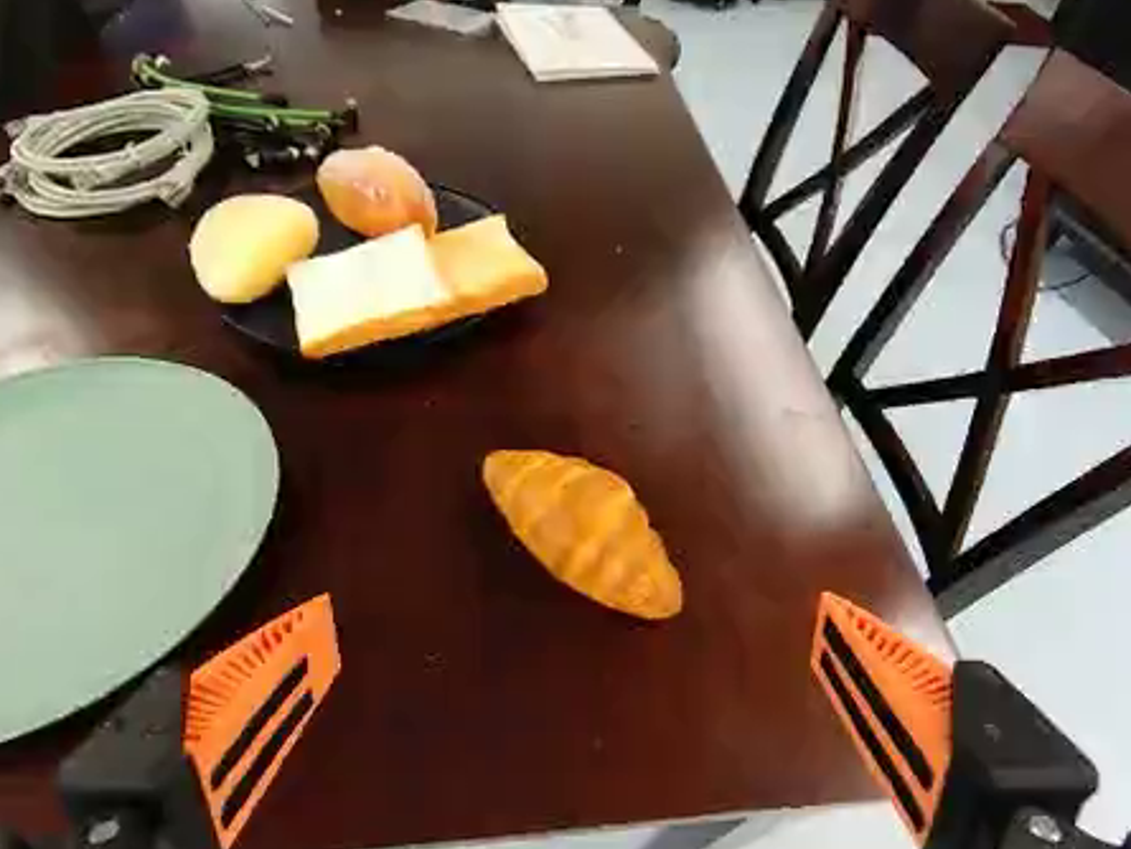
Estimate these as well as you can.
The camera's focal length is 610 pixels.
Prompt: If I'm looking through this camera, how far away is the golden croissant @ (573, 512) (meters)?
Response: 0.326 meters.

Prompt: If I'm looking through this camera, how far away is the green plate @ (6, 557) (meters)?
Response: 0.325 meters.

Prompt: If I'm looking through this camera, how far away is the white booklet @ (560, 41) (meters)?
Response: 0.829 meters.

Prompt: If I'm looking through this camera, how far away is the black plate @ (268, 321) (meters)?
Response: 0.458 meters.

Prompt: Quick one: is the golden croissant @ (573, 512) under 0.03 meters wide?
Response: No.

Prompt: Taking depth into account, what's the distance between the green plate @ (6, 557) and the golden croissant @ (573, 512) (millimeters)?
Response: 310 millimeters.

